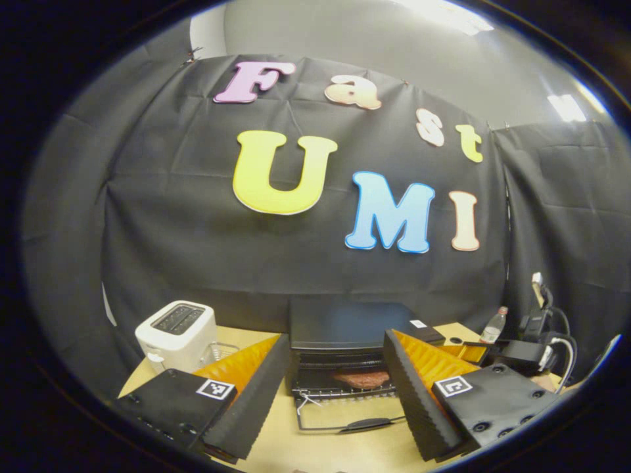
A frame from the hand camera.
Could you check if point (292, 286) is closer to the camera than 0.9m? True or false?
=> True.
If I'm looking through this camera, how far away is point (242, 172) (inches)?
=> 24.8in.
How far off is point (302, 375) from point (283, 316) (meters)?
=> 0.343m.
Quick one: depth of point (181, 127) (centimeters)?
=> 55.6cm.
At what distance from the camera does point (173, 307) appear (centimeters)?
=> 44.6cm.
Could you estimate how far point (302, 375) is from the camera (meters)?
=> 0.351m.
